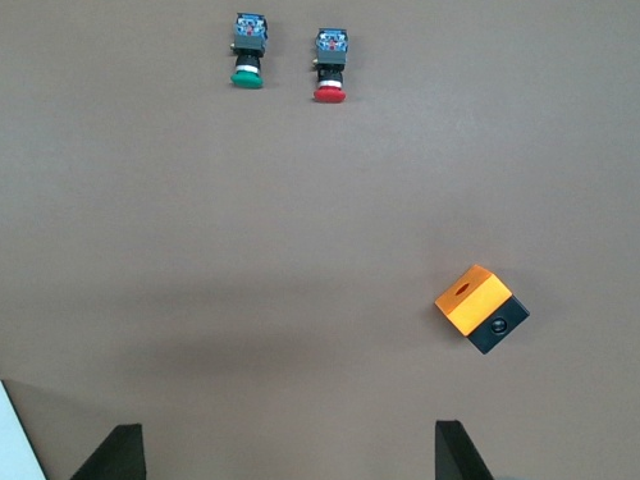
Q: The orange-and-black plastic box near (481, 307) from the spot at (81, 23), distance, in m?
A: 0.59 m
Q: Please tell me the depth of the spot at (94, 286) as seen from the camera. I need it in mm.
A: 652 mm
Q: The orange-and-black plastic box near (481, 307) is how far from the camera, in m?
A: 0.56 m
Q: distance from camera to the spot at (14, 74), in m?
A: 0.63 m
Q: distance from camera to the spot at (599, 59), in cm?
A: 60 cm
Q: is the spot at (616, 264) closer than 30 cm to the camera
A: No
